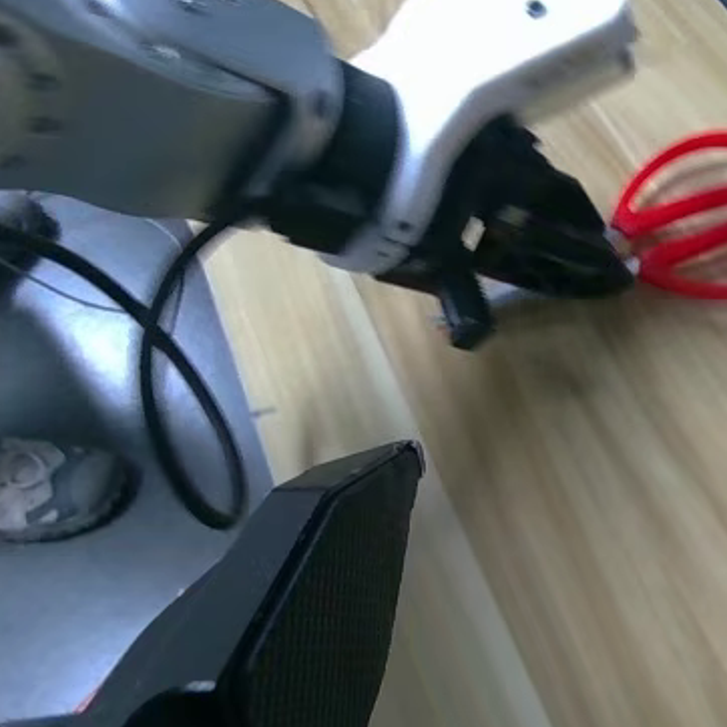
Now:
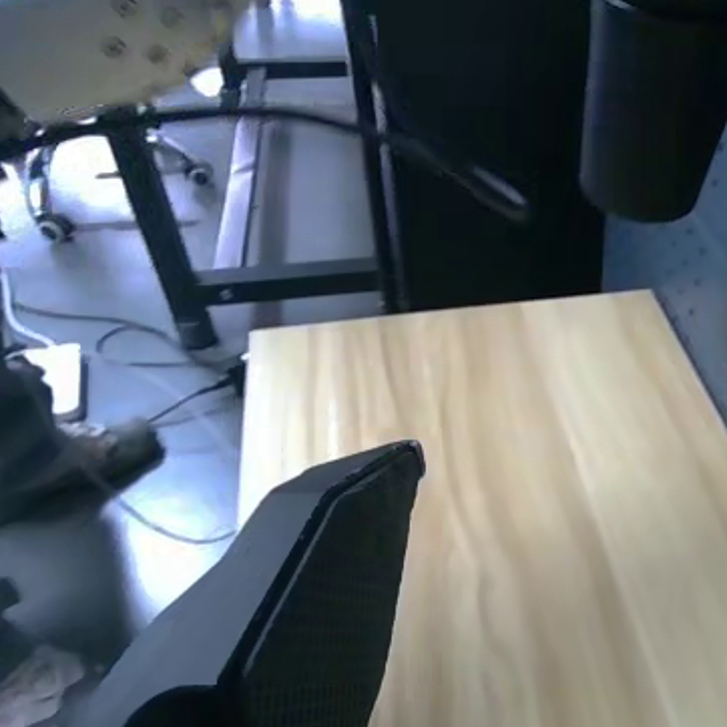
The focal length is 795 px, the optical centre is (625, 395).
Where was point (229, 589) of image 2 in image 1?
on the gripper
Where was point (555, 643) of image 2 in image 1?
hidden
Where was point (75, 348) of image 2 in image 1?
out of view
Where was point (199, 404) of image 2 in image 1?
hidden
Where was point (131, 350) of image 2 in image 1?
out of view
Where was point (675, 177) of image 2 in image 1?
out of view
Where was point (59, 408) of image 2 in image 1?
out of view
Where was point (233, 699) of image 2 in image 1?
on the gripper
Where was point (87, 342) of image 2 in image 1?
out of view
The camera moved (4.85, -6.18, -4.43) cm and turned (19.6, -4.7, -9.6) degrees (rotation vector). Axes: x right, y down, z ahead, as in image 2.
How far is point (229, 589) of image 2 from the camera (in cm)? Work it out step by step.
Match in image 1: it moves with the camera, so can't triangulate
Depth ≈ 6.8 cm
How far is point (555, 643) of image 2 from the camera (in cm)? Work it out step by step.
Match in image 1: hidden, so can't triangulate
Depth ≈ 38.4 cm
